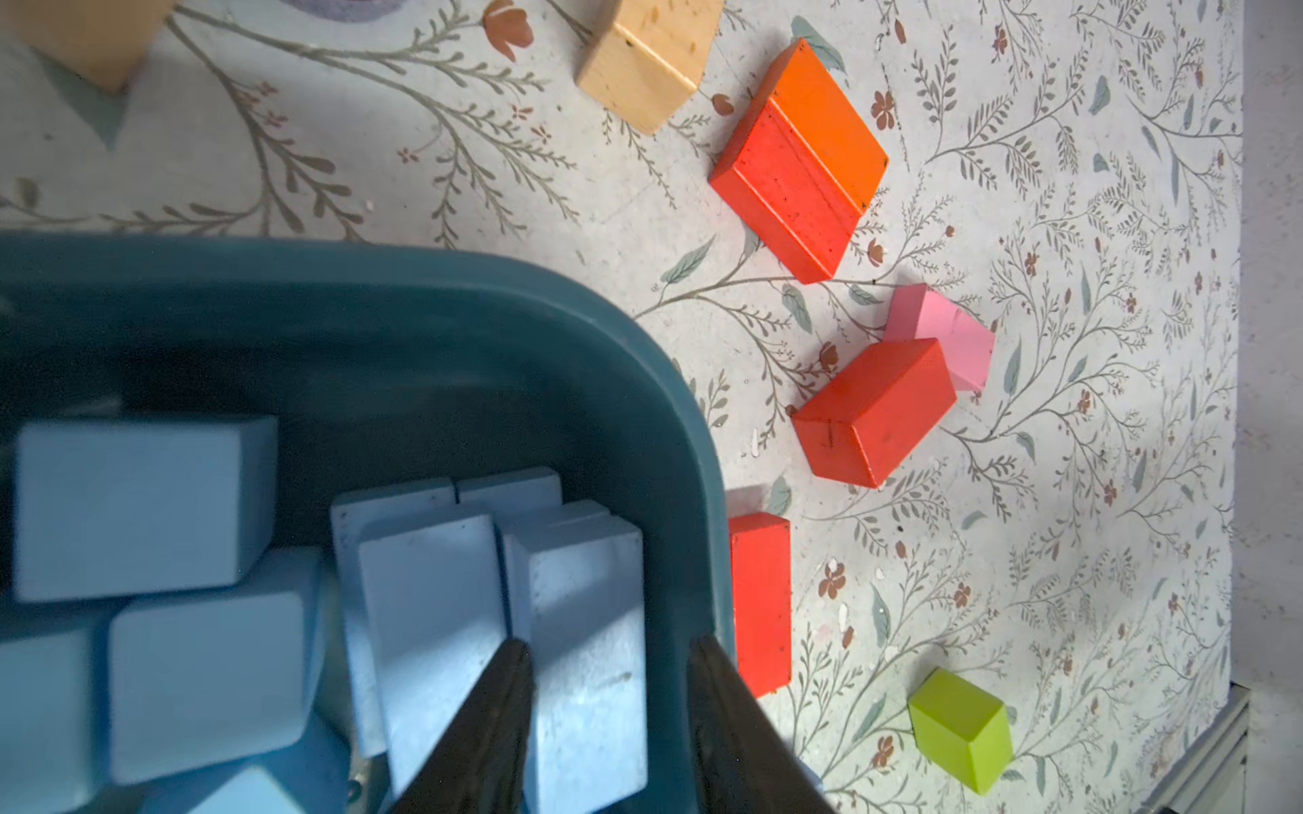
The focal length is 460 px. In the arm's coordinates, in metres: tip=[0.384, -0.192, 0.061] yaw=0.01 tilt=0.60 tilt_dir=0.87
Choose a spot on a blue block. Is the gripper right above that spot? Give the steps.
Blue block: pixel (585, 635)
Spot straight below the gripper: (610, 646)
Error right in the image ≈ -0.006 m
Error up in the image ≈ 0.004 m
Image right, in the arm's axes = (cos(yaw), sin(yaw)) = (cos(0.01), sin(0.01)) = (1.000, 0.010)
Image up, in the arm's axes = (-sin(yaw), cos(yaw)) = (-0.010, 1.000)
Move = error right * image right + error up * image up = -0.006 * (1.000, 0.010) + 0.004 * (-0.010, 1.000) = (-0.006, 0.004) m
New position = tip + move = (0.384, -0.192) + (-0.006, 0.004) = (0.378, -0.188) m
Distance to move = sqrt((-0.006)^2 + 0.004^2) = 0.007 m
Lined up (within 0.02 m)? 0.007 < 0.02, so yes
